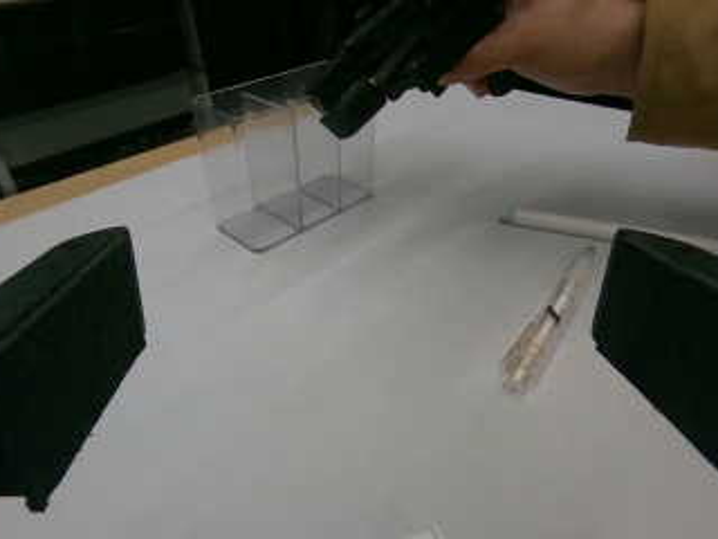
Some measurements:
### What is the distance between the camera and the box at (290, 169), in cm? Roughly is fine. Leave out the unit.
35

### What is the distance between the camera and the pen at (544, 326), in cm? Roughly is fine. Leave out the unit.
29

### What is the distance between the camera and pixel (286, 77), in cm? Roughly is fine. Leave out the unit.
37

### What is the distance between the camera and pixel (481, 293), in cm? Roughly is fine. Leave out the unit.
32

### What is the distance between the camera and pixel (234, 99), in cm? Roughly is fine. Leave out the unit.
35

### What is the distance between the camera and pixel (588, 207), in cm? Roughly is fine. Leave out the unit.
40

